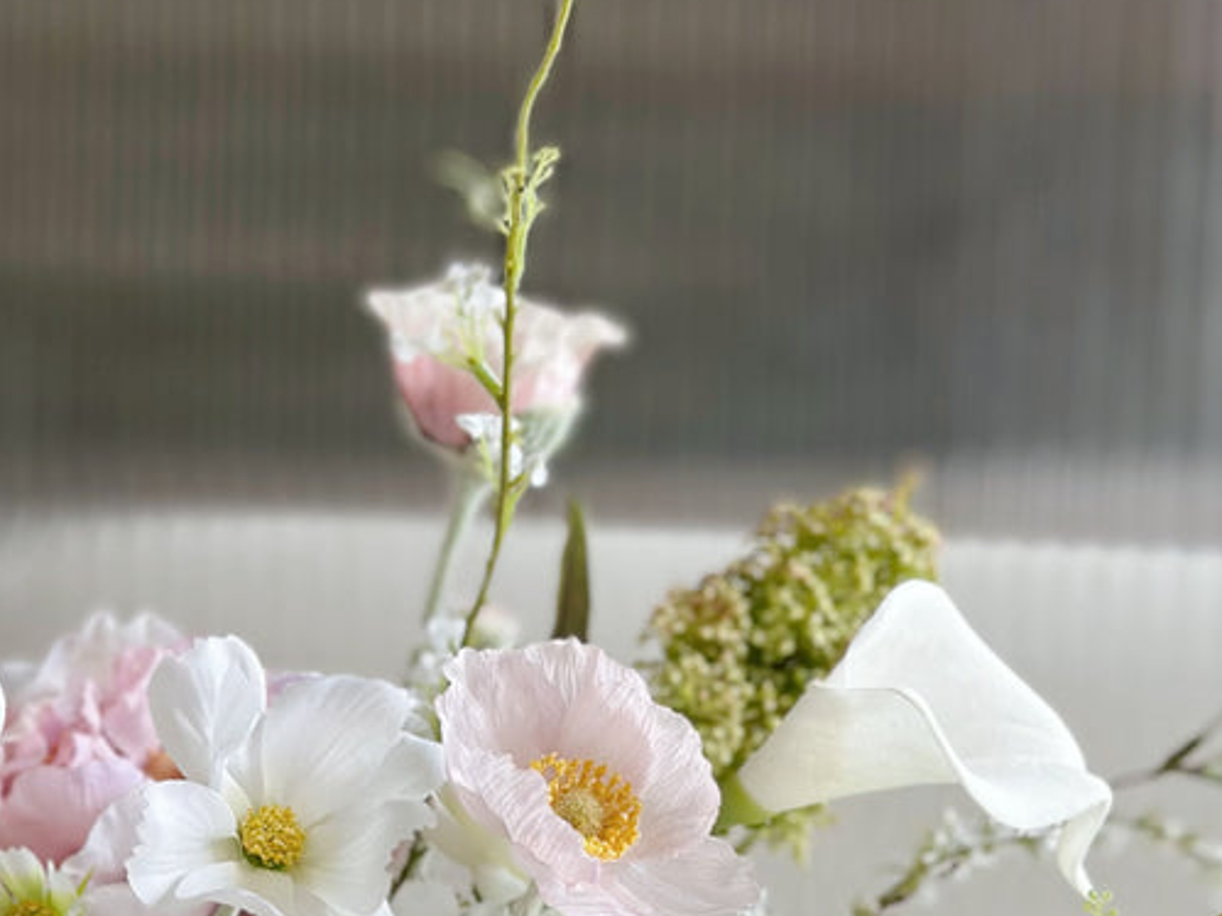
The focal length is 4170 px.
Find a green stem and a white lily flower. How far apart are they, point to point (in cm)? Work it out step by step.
Green stem: at (520, 233), depth: about 98.3 cm
White lily flower: at (934, 731), depth: about 100.3 cm
Gap in the image plane: about 15.4 cm
Depth gap = 100.3 - 98.3 = 2.0 cm
Distance = sqrt(gap in the image plane^2 + depth gap^2) = sqrt(15.4^2 + 2.0^2) = 15.5 cm
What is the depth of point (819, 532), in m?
1.207
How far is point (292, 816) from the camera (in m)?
0.996
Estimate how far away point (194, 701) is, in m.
0.983
